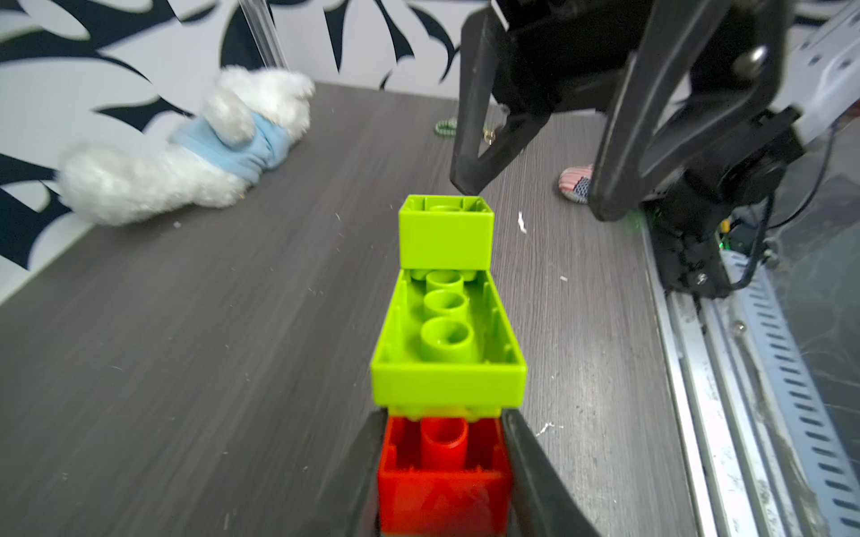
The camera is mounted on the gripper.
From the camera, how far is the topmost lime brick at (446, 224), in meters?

0.095 meters

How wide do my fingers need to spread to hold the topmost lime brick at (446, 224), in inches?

1.2 inches

